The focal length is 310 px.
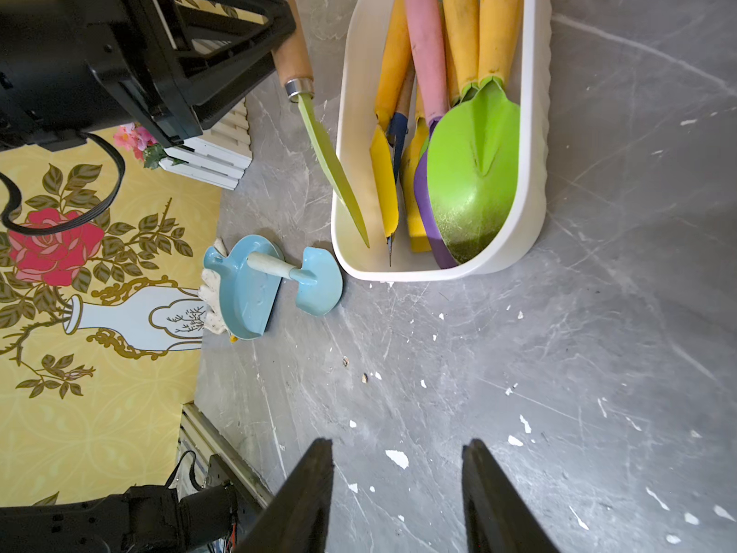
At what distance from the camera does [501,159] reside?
0.191 m

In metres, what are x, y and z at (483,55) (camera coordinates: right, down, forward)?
(0.073, -0.130, 0.192)

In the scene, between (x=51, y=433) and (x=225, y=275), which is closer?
(x=225, y=275)

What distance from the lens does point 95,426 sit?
2.036 feet

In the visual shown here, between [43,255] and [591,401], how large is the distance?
0.764 m

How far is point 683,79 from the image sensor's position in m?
0.157

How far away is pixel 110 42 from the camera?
5.66 inches

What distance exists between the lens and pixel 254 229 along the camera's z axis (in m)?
0.544

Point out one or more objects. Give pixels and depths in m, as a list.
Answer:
- light blue shovel (318, 286): 0.388 m
- white storage box (537, 144): 0.166 m

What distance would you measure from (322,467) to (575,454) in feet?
0.567

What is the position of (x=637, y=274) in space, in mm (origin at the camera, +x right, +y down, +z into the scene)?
(151, -1, 164)

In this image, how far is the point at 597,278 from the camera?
17.8cm

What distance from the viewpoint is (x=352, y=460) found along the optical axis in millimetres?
315

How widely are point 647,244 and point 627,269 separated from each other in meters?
0.015

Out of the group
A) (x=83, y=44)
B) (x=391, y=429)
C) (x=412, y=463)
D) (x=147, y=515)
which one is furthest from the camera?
(x=147, y=515)

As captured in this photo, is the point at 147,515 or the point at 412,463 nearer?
the point at 412,463

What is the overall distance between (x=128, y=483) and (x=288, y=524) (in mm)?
830

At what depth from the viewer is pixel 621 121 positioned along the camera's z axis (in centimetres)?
17.6
